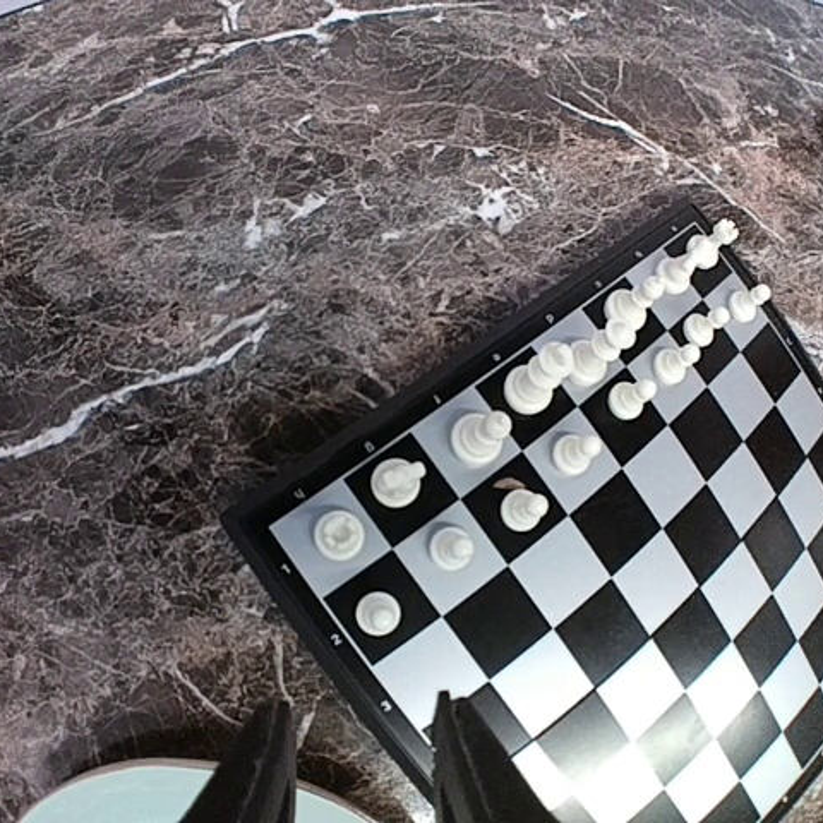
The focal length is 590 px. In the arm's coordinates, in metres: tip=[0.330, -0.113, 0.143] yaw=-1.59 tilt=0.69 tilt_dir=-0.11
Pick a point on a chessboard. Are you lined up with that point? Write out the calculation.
Chessboard: pixel (657, 635)
Spot straight below the gripper: (340, 647)
Error right in the picture ≈ 0.129 m
Error up in the picture ≈ -0.006 m, after correcting for the viewing angle (in raw pixels, the point is above the landing spot)
Picture right, in the arm's axes = (cos(yaw), sin(yaw)) = (cos(-1.59), sin(-1.59)) = (-0.019, -1.000)
Picture up, in the arm's axes = (-sin(yaw), cos(yaw)) = (1.000, -0.019)
Move = error right · picture right + error up · picture up = 0.129 · (-0.019, -1.000) + (-0.006) · (1.000, -0.019) = (-0.008, -0.129) m
Goal = tip + move = (0.330, -0.113) + (-0.008, -0.129) = (0.322, -0.242) m
Length of the move = √((-0.008)² + (-0.129)²) = 0.129 m
Lined up (within 0.02 m)? 0.129 ≥ 0.02, so no
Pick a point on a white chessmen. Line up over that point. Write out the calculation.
White chessmen: pixel (530, 384)
Spot straight below the gripper: (340, 647)
Error right in the picture ≈ 0.074 m
Error up in the picture ≈ 0.096 m
Picture right, in the arm's axes = (cos(yaw), sin(yaw)) = (cos(-1.59), sin(-1.59)) = (-0.019, -1.000)
Picture up, in the arm's axes = (-sin(yaw), cos(yaw)) = (1.000, -0.019)
Move = error right · picture right + error up · picture up = 0.074 · (-0.019, -1.000) + 0.096 · (1.000, -0.019) = (0.095, -0.076) m
Goal = tip + move = (0.330, -0.113) + (0.095, -0.076) = (0.425, -0.189) m
Length of the move = √(0.095² + (-0.076)²) = 0.122 m
Lined up to begin with (within 0.02 m)? 0.122 ≥ 0.02, so no
